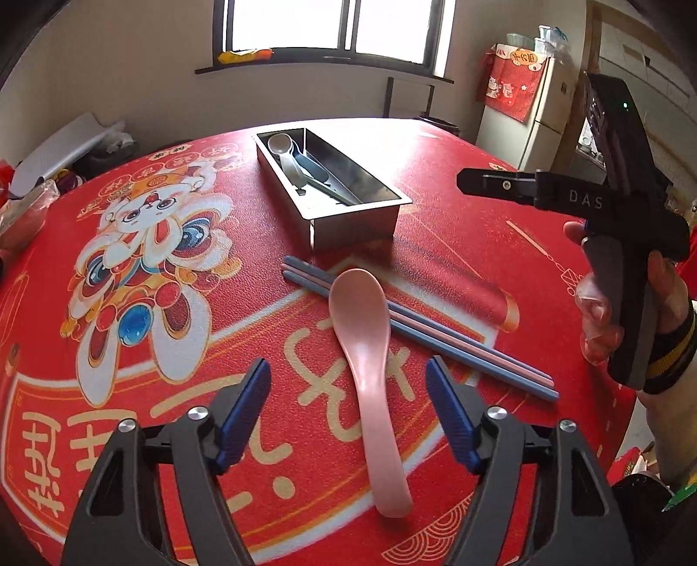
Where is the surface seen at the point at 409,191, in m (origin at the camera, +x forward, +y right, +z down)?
(0.319, 0.081, -0.125)

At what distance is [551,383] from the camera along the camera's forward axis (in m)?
0.14

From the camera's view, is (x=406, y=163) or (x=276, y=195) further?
(x=406, y=163)

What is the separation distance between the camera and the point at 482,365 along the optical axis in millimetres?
153

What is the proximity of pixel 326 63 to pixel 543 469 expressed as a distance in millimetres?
1528

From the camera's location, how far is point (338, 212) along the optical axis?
0.20 meters

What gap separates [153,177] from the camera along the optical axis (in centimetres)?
33.4

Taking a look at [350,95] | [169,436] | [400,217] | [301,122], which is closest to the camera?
[169,436]

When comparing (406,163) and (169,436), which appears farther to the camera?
(406,163)

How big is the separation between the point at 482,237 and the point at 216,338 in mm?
272

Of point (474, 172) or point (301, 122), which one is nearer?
point (474, 172)

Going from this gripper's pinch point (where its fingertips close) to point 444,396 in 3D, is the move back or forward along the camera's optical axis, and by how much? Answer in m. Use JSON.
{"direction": "back", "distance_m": 0.040}

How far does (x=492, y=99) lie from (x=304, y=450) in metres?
2.12

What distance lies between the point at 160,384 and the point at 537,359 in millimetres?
264

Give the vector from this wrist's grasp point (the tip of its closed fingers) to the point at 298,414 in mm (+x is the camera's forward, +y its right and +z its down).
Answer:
(2, -26, 32)

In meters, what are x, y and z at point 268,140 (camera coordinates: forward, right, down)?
(0.366, -0.124, -0.237)

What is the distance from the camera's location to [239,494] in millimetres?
97

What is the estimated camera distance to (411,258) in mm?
227

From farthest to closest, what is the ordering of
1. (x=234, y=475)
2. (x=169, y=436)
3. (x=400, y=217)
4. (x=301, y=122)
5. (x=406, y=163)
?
(x=301, y=122) > (x=406, y=163) > (x=400, y=217) > (x=234, y=475) > (x=169, y=436)

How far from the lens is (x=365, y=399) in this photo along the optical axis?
4.98 inches

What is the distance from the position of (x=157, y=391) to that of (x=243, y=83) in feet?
4.34

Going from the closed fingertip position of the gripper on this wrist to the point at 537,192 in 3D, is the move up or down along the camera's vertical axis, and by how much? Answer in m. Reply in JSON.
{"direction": "up", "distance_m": 0.082}

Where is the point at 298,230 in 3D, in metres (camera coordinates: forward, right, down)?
(0.241, -0.044, -0.055)

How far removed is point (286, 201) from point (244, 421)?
0.22m

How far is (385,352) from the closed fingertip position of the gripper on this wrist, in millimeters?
28

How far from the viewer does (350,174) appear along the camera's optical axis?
0.29 metres

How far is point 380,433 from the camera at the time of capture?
0.368 feet
